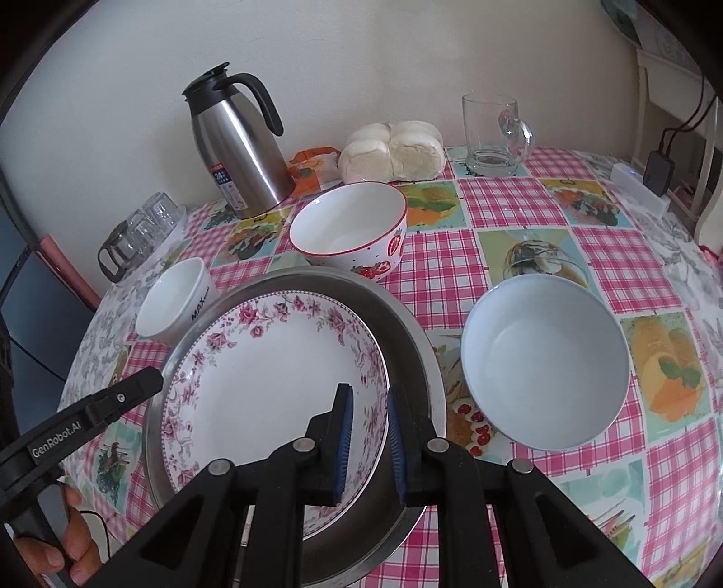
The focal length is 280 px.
Q1. Estimate depth: the table at pixel (519, 213).
A1. 0.273 m

Q2. Tell me the distance between the floral plate at pixel (271, 376) and the steel pan at pixel (406, 344).
A2. 0.110 m

Q3. Which would the camera see as farther away: the steel pan at pixel (406, 344) or the floral plate at pixel (271, 376)?
A3. the floral plate

